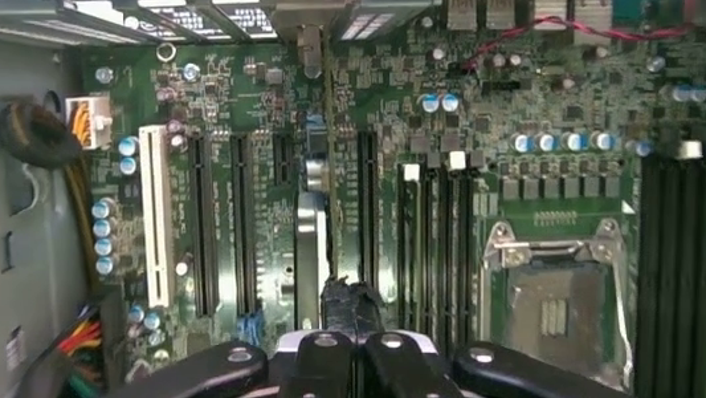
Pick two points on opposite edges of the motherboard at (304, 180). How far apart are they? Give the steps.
Actual size ≈ 27.6 cm
Edge pixels: (92, 176), (641, 187)
Size in pixels = √((641 − 92)² + (187 − 176)²) = 549 px
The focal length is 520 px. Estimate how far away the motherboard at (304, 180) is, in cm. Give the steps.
Depth = focal length × actual size / size in pixels = 520 × 27.6 / 549 = 26.1 cm
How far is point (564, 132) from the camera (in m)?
0.260
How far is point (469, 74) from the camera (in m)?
0.253
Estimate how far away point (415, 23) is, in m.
0.250
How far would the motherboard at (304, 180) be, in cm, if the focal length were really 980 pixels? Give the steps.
Depth = focal length × actual size / size in pixels = 980 × 27.6 / 549 = 49.3 cm
